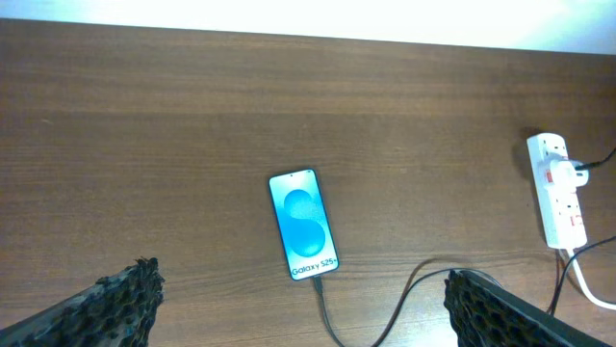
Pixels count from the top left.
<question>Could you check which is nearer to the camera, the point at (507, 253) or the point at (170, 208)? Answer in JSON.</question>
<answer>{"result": "point at (170, 208)"}</answer>
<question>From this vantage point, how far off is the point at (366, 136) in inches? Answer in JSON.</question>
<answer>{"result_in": 21.1}</answer>
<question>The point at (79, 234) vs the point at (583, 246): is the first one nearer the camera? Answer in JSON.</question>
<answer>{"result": true}</answer>
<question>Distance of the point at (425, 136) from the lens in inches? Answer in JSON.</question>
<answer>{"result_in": 22.0}</answer>
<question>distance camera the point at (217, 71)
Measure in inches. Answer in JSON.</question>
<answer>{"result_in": 20.2}</answer>
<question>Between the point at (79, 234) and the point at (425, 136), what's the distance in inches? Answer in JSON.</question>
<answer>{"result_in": 22.1}</answer>
